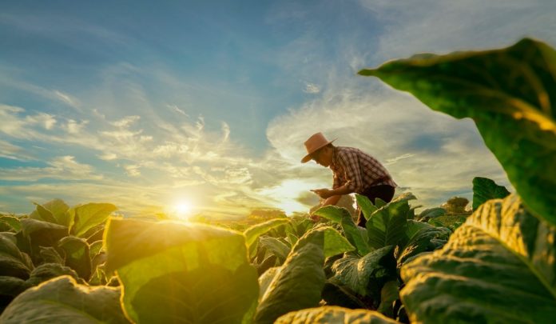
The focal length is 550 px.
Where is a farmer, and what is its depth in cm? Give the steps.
Position in the image: (349, 173)
Edge pixels: (304, 143), (391, 199)
Size in pixels = sqrt((391 - 304)**2 + (199 - 143)**2) = 103 px
Actual size ~ 86.1 cm
Depth = focal length * actual size / size in pixels = 550 * 86.1 / 103 = 459.8 cm
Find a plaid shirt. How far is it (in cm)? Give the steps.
Position in the image: (358, 170)
Edge pixels: (332, 161), (397, 185)
Size in pixels = sqrt((397 - 332)**2 + (185 - 161)**2) = 69 px
Actual size ~ 57.7 cm
Depth = focal length * actual size / size in pixels = 550 * 57.7 / 69 = 459.9 cm
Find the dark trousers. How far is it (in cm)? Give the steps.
Position in the image: (374, 195)
Edge pixels: (357, 225), (387, 185)
Size in pixels = sqrt((387 - 357)**2 + (225 - 185)**2) = 50 px
Actual size ~ 40.7 cm
Depth = focal length * actual size / size in pixels = 550 * 40.7 / 50 = 447.7 cm
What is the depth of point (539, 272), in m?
1.499
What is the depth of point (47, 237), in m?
2.285
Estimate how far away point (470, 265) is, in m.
1.515
